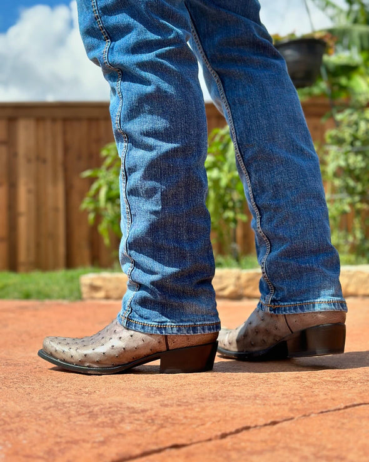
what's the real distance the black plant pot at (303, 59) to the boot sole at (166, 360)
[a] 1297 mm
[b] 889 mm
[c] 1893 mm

[c]

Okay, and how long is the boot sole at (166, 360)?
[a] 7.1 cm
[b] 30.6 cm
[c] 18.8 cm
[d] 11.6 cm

[b]

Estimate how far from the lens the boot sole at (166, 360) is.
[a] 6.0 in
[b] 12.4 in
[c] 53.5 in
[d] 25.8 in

[c]

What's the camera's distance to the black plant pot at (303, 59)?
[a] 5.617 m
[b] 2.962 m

[b]

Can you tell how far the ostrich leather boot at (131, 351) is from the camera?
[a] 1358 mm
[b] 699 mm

[a]

